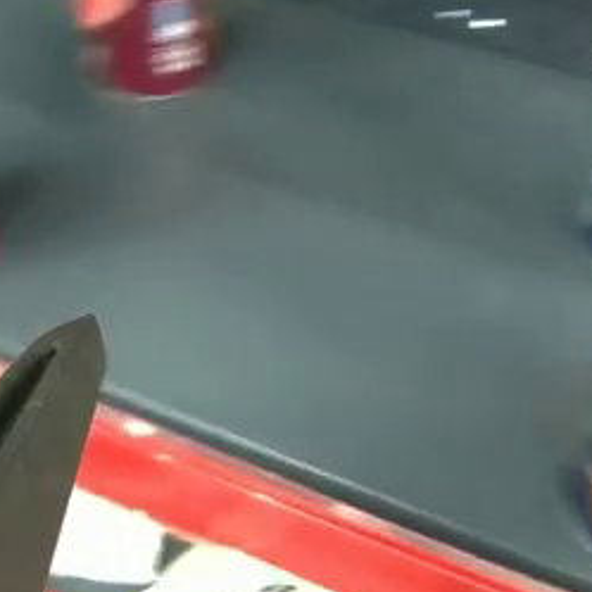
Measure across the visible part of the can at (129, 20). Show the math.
Physical size ≈ 6.4 cm
Opposite edges: (74, 20), (210, 20)
Apparent size = 210 − 74 = 136 px
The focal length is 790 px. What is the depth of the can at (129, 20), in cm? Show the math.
Distance = focal length × physical size ÷ apparent size = 790 × 6.4 ÷ 136 = 37.2 cm
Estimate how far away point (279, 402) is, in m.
0.294
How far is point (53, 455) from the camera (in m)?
0.102
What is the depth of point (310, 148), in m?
0.384
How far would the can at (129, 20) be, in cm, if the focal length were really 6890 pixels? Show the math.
Distance = focal length × physical size ÷ apparent size = 6890 × 6.4 ÷ 136 = 324.2 cm
